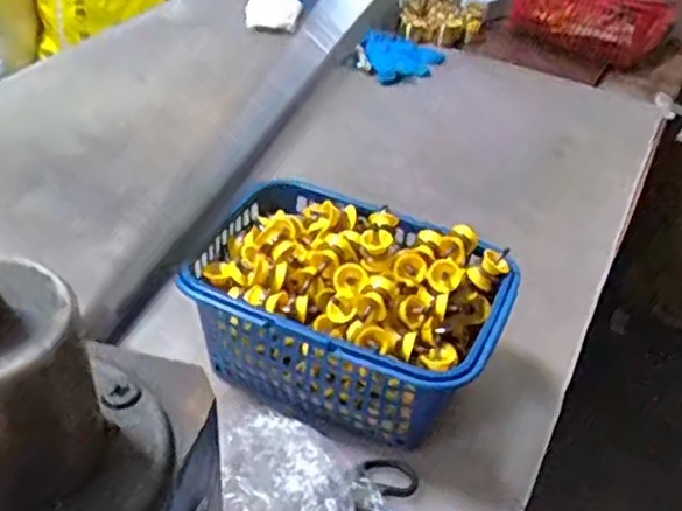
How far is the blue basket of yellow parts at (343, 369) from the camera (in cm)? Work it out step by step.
Endpoints: (193, 261), (482, 372)
Actual size ~ 25.5 cm
Apparent size = sqrt((482 - 193)**2 + (372 - 261)**2) = 310 px
Focal length ~ 760 px
Distance = focal length * actual size / apparent size = 760 * 25.5 / 310 = 62.5 cm
